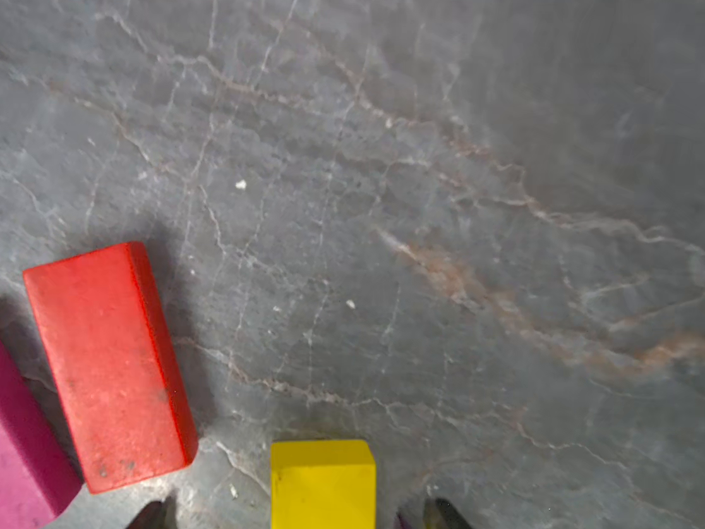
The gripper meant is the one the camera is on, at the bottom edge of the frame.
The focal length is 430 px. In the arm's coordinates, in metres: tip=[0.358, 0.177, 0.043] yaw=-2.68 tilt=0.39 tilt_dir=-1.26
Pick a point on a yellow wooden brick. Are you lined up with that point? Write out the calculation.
Yellow wooden brick: at (325, 479)
Going straight down, the gripper lands at: (296, 466)
Gap right in the image ≈ 0.008 m
Gap up in the image ≈ -0.004 m
Image right, in the arm's axes = (cos(yaw), sin(yaw)) = (cos(-2.68), sin(-2.68)) = (-0.895, -0.445)
Image up, in the arm's axes = (-sin(yaw), cos(yaw)) = (0.445, -0.895)
Move = gap right · image right + gap up · image up = 0.008 · (-0.895, -0.445) + (-0.004) · (0.445, -0.895) = (-0.009, 0.000) m
Goal = tip + move = (0.358, 0.177) + (-0.009, 0.000) = (0.349, 0.177) m
Length of the move = √((-0.009)² + 0.000²) = 0.009 m
Lined up (within 0.02 m)? 0.009 < 0.02, so yes
